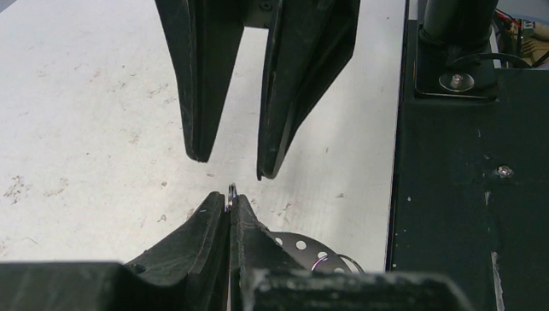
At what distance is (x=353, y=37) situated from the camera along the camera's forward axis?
0.177 m

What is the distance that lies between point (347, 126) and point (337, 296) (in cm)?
33.0

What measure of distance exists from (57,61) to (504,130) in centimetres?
54.3

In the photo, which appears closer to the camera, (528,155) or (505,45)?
(528,155)

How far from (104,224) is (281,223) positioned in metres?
0.154

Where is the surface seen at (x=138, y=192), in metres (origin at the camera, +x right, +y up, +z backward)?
(-0.124, -0.034, -0.328)

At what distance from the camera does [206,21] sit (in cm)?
14.6

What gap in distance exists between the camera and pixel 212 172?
334 mm

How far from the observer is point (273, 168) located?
0.163 m

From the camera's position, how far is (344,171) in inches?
12.60

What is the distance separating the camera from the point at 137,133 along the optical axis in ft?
1.247

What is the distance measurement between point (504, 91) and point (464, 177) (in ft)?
0.373

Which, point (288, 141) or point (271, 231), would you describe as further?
point (271, 231)

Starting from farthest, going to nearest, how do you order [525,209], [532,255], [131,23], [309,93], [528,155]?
[131,23]
[528,155]
[525,209]
[532,255]
[309,93]

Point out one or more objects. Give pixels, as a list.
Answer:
- keyring [305, 249]

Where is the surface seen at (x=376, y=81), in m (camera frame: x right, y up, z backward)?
(0.103, 0.076, -0.390)

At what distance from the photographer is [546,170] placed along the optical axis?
299mm

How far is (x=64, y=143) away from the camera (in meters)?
0.384
